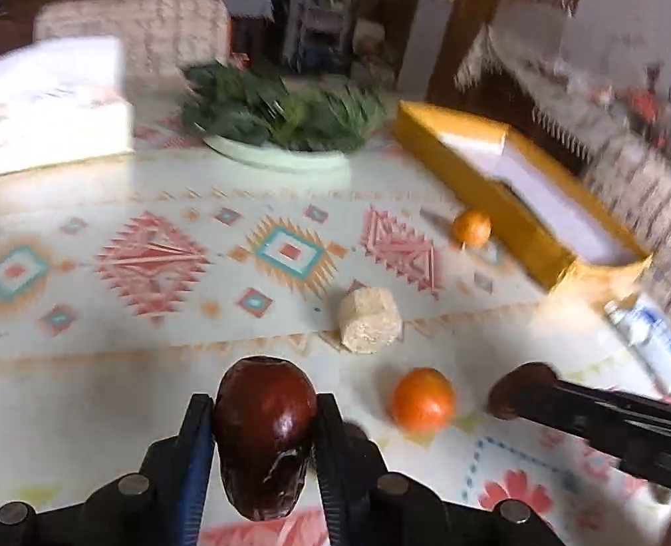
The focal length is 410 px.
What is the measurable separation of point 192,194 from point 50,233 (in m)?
0.115

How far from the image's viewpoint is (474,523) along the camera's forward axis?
0.070m

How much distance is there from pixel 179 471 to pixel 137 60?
0.850m

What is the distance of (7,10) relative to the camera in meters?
1.975

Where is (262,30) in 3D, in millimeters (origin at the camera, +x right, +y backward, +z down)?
(-557, -3156, -2176)

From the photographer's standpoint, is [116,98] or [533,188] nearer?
[116,98]

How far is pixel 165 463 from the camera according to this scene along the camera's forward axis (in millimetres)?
79

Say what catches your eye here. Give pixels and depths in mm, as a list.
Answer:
- patterned tablecloth (132, 262): 231 mm

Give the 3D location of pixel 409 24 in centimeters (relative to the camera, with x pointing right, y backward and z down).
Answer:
(67.2, -282.9, -197.7)

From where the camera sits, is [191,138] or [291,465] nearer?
[291,465]

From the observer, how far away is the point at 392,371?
8.76 inches

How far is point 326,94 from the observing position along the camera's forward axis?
37.9 cm

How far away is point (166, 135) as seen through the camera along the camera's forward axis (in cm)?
37.7

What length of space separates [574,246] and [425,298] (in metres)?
0.280

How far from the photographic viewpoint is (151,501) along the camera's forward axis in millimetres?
65

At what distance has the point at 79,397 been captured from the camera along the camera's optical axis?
15.6 cm

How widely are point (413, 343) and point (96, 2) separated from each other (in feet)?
2.756

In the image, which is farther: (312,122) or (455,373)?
(312,122)
